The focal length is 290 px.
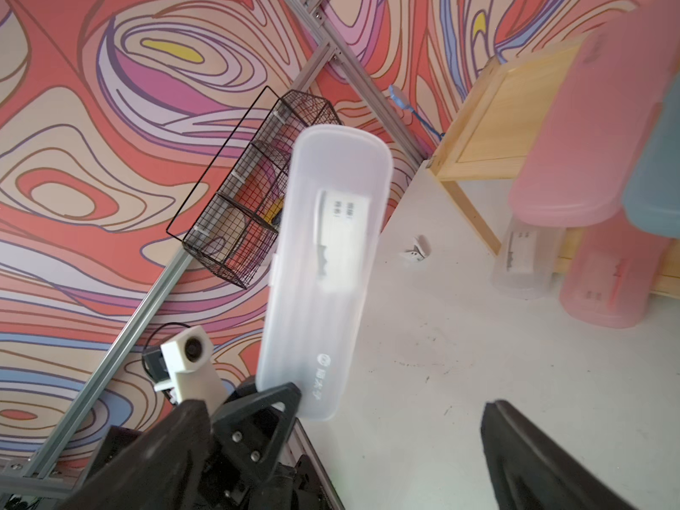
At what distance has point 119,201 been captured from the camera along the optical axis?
1.789ft

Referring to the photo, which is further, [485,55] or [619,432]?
[485,55]

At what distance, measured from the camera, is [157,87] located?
0.548 meters

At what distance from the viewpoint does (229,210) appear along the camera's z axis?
24.30 inches

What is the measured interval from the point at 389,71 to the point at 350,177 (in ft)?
1.985

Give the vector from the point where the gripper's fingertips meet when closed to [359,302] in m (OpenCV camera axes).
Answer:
(0.012, -0.014, 0.138)

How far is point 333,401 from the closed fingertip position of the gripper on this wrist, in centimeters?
16.4

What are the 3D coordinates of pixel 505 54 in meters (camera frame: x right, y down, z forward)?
(0.293, -0.331, 0.494)

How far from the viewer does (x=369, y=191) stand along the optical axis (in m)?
0.217

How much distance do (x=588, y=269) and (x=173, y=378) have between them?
0.476m

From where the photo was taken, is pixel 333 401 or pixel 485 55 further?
pixel 485 55

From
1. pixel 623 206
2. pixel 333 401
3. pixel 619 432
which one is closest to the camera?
pixel 623 206

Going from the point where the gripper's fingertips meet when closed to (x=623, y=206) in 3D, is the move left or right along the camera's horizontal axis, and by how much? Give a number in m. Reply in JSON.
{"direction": "right", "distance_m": 0.185}

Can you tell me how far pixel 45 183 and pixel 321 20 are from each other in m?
0.621

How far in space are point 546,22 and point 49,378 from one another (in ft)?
3.304

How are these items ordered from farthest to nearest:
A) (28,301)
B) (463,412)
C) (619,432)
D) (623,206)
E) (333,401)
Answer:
(28,301)
(463,412)
(619,432)
(333,401)
(623,206)

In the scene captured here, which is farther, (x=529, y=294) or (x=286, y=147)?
(x=286, y=147)

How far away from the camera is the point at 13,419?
52.1cm

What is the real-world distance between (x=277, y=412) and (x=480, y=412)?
29.6 centimetres

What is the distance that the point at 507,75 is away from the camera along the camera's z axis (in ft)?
1.229

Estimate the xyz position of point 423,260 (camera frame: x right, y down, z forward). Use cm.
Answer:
(18.3, 1.1, 61.8)

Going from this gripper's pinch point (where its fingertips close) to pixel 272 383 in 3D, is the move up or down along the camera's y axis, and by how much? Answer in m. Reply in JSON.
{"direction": "down", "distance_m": 0.051}

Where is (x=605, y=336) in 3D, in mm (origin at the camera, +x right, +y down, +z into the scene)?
(320, 92, 333)

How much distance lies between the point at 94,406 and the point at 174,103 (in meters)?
0.575

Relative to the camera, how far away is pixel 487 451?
3.32 inches

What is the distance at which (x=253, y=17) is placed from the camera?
0.609m

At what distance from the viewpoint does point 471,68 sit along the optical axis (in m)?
0.556
